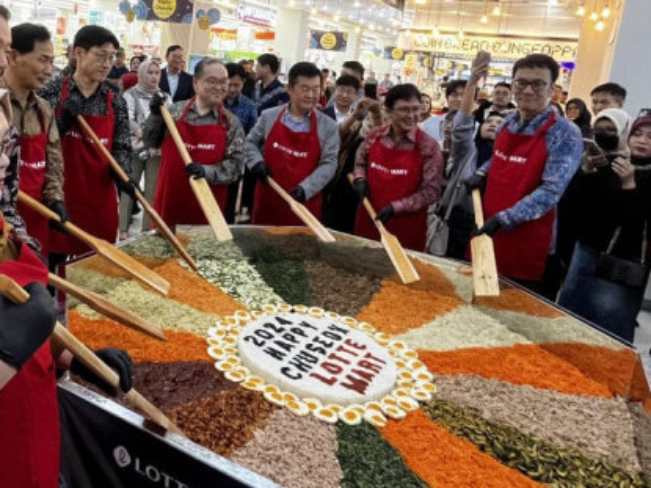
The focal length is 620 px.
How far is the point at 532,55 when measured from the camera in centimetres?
306

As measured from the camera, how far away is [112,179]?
309cm

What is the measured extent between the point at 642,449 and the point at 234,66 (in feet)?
14.6

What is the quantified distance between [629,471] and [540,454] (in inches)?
8.8

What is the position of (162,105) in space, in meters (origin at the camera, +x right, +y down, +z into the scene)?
(-0.95, -0.80, 3.49)

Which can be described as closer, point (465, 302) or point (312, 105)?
point (465, 302)

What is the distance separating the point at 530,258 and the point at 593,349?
31.5 inches

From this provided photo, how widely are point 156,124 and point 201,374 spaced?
6.88 feet

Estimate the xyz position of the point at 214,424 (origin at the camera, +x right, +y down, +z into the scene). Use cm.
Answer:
(-31, 50, 173)

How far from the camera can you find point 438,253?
4.19m

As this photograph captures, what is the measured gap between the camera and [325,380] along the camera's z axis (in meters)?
2.04

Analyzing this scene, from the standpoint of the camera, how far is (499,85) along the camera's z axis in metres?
5.30

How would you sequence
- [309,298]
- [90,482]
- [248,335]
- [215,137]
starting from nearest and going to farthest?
[90,482]
[248,335]
[309,298]
[215,137]

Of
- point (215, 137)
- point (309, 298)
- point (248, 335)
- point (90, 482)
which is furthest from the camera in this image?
point (215, 137)

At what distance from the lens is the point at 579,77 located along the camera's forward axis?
13955 mm

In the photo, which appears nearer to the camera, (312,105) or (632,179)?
(632,179)

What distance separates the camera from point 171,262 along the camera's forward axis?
271 cm

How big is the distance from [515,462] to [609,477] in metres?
0.23

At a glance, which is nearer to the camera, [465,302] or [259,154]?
[465,302]

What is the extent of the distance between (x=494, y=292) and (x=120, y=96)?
212 cm

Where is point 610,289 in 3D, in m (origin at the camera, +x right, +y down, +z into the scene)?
(1.36, 0.21, 3.25)

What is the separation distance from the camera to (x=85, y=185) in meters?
3.03

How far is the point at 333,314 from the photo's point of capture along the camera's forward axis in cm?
260
